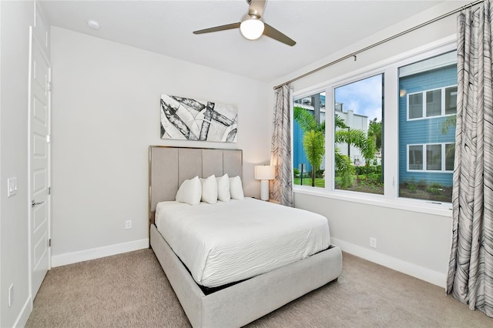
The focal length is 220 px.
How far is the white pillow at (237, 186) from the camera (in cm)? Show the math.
Edge pixels: (235, 176), (238, 199)
True size ≈ 36.9 cm
Apparent size = √((238 - 235)² + (199 - 176)²) = 23 px
Distance = focal length × true size / apparent size = 220 × 36.9 / 23 = 353.0 cm
